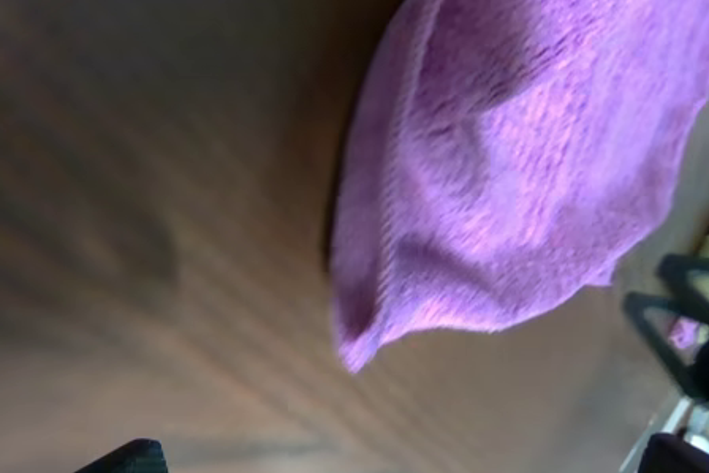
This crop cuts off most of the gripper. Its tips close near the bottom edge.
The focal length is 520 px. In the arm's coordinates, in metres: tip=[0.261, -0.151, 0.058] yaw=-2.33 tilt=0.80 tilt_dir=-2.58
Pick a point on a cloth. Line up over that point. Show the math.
Cloth: at (492, 201)
Going straight down, the gripper lands at: (200, 292)
Offset right in the picture ≈ 0.121 m
Offset up in the picture ≈ -0.014 m (measured parallel to the ground, though from here the point appears above the landing spot)
Picture right, in the arm's axes = (cos(yaw), sin(yaw)) = (cos(-2.33), sin(-2.33)) = (-0.688, -0.725)
Picture up, in the arm's axes = (-sin(yaw), cos(yaw)) = (0.725, -0.688)
Move = offset right × picture right + offset up × picture up = 0.121 × (-0.688, -0.725) + (-0.014) × (0.725, -0.688) = (-0.093, -0.078) m
Target = tip + move = (0.261, -0.151) + (-0.093, -0.078) = (0.168, -0.229) m
Distance to move = √((-0.093)² + (-0.078)²) = 0.121 m
Already lined up (within 0.02 m)? 0.121 ≥ 0.02, so no
